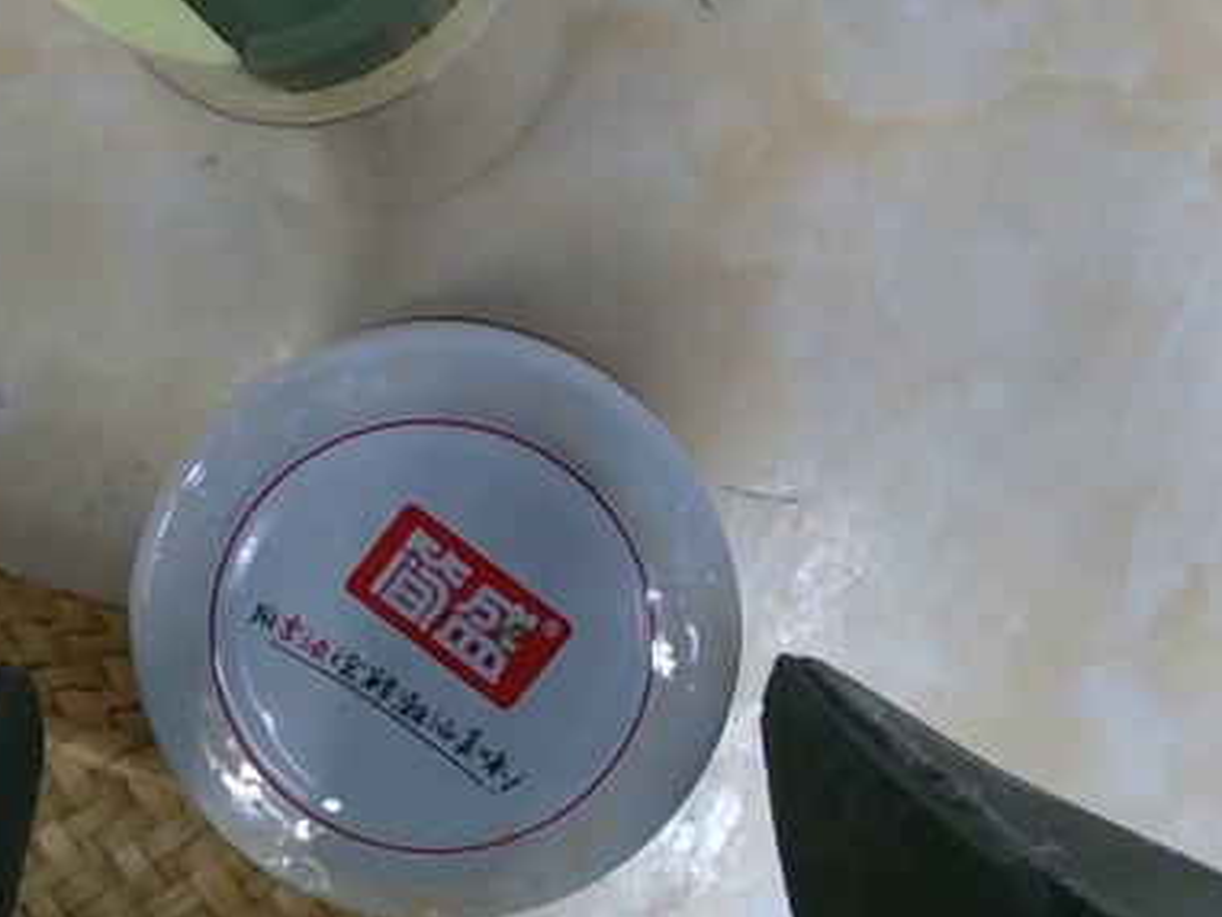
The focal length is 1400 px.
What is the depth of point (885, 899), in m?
0.111
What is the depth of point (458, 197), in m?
0.225
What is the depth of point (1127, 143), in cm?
21.7
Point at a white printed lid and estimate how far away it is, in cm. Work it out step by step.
Position in the image: (432, 574)
Edge pixels: (260, 387), (617, 864)
Apparent span = sqrt((617 - 260)**2 + (864 - 387)**2) = 596 px
True span ~ 6.0 cm
Distance from the camera = focal length * true span / apparent span = 1400 * 6.0 / 596 = 14.1 cm
